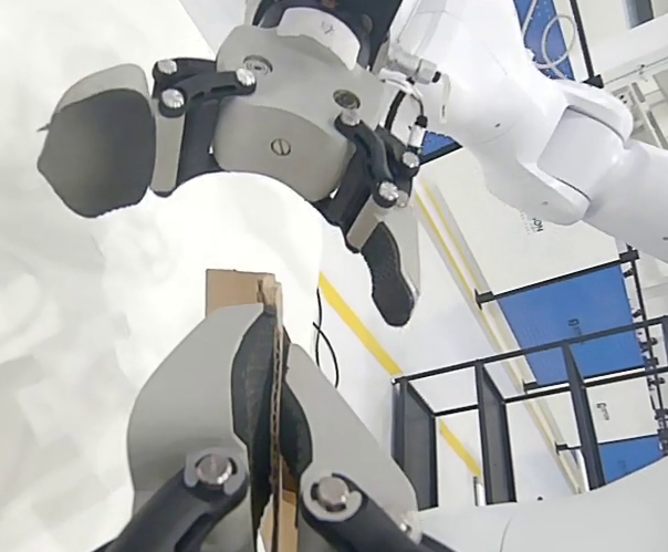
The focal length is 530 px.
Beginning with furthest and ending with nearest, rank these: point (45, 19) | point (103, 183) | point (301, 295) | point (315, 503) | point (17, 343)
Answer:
point (301, 295) → point (45, 19) → point (17, 343) → point (103, 183) → point (315, 503)

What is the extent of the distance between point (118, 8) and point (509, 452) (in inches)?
82.48

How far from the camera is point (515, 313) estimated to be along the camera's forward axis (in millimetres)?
3940

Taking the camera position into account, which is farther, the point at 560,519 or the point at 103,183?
the point at 560,519

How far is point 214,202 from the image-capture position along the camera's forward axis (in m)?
0.541

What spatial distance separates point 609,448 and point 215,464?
4672 millimetres

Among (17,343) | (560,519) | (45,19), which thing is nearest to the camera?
(17,343)

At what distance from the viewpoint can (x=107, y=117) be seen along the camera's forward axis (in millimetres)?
180

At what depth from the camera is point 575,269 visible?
3805 millimetres

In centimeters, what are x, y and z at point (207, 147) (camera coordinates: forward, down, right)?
(22.4, -5.3, -5.2)

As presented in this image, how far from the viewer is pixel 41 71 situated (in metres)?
0.381

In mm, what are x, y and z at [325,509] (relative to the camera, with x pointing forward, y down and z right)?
(81, 37, -1)

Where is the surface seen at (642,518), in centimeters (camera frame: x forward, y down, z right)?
(44.2, 20.3, 26.2)

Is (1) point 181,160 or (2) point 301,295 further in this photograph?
(2) point 301,295

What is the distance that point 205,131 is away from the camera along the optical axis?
0.707 feet

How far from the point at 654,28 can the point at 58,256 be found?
19.135ft

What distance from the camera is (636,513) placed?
1.472 ft

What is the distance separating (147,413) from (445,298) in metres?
3.445

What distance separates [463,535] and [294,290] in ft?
1.109

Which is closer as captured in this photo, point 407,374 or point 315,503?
point 315,503

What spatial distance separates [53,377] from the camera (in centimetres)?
30.7

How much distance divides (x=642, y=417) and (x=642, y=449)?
1.078ft

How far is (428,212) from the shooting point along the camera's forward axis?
3636mm
